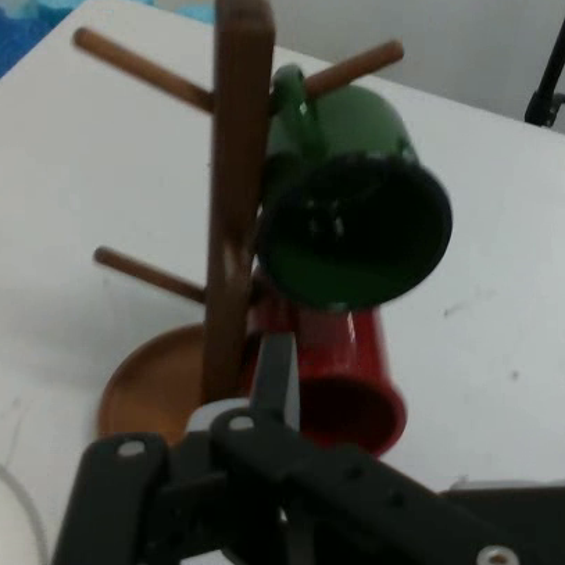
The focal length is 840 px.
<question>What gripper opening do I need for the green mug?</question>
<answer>82 mm</answer>
